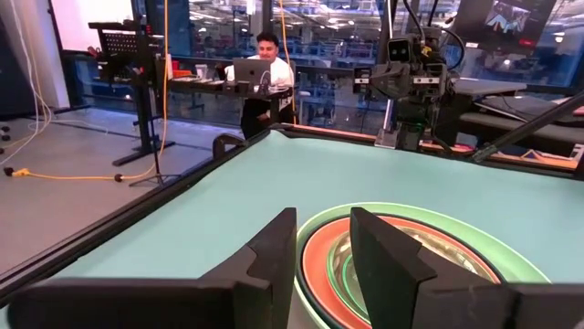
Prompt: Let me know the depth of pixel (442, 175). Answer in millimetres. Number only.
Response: 614

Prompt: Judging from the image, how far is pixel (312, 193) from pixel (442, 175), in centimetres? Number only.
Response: 29.6

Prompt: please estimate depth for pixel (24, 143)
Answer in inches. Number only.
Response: 115.2

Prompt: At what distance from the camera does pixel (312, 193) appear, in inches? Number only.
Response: 20.2

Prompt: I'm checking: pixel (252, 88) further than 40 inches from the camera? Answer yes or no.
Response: yes

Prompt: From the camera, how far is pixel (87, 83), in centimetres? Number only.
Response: 400.3

